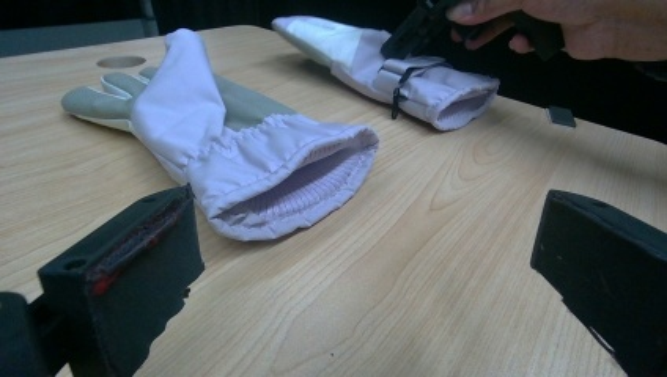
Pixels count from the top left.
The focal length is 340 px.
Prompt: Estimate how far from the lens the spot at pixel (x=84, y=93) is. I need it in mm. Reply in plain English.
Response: Looks like 259 mm.

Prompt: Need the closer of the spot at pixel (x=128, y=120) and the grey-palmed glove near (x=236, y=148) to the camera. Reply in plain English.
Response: Looks like the grey-palmed glove near (x=236, y=148).

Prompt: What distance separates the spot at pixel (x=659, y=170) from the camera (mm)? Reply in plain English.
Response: The camera is 263 mm from the spot at pixel (x=659, y=170).

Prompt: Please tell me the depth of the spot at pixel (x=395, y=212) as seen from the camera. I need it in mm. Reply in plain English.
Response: Close to 204 mm.

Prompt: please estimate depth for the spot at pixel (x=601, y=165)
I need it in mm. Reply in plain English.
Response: I'd say 265 mm.

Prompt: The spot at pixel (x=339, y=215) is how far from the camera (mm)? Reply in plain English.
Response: Its depth is about 199 mm.

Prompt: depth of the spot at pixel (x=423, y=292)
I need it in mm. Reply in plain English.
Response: Approximately 158 mm.

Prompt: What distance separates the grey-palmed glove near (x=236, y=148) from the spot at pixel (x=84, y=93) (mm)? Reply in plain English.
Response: approx 159 mm

